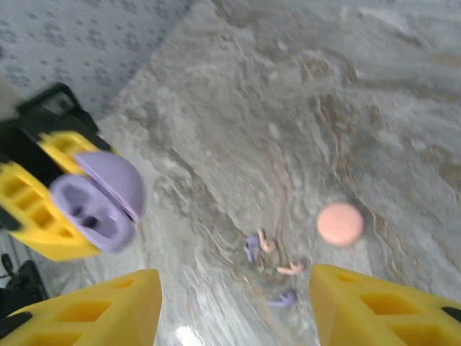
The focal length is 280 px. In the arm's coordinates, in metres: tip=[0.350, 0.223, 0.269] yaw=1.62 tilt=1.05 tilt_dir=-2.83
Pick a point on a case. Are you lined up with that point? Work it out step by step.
Case: at (95, 204)
Spot straight below the gripper: (336, 320)
Gap right in the picture ≈ -0.076 m
Gap up in the picture ≈ 0.044 m
Picture right, in the arm's axes = (cos(yaw), sin(yaw)) = (cos(1.62), sin(1.62)) = (-0.049, 0.999)
Picture up, in the arm's axes = (-sin(yaw), cos(yaw)) = (-0.999, -0.049)
Move = gap right × picture right + gap up × picture up = -0.076 × (-0.049, 0.999) + 0.044 × (-0.999, -0.049) = (-0.040, -0.078) m
New position = tip + move = (0.350, 0.223) + (-0.040, -0.078) = (0.310, 0.145) m
Length of the move = √((-0.040)² + (-0.078)²) = 0.088 m
Lined up (within 0.02 m)? 0.088 ≥ 0.02, so no
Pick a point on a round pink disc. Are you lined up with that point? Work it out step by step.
Round pink disc: at (340, 224)
Spot straight below the gripper: (336, 320)
Gap right in the picture ≈ 0.026 m
Gap up in the picture ≈ 0.093 m
Picture right, in the arm's axes = (cos(yaw), sin(yaw)) = (cos(1.62), sin(1.62)) = (-0.049, 0.999)
Picture up, in the arm's axes = (-sin(yaw), cos(yaw)) = (-0.999, -0.049)
Move = gap right × picture right + gap up × picture up = 0.026 × (-0.049, 0.999) + 0.093 × (-0.999, -0.049) = (-0.094, 0.021) m
New position = tip + move = (0.350, 0.223) + (-0.094, 0.021) = (0.256, 0.244) m
Length of the move = √((-0.094)² + 0.021²) = 0.096 m
Lined up (within 0.02 m)? 0.096 ≥ 0.02, so no
